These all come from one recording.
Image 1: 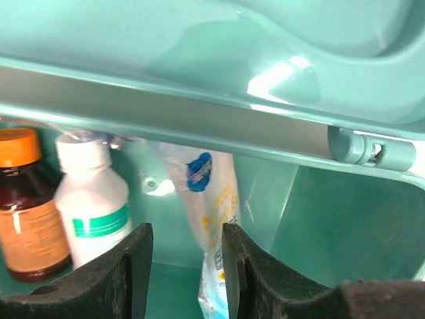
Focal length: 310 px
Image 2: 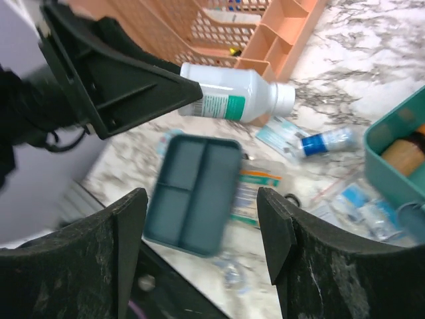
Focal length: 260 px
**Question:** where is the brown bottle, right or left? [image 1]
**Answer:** left

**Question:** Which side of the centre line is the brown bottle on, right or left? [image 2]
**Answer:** right

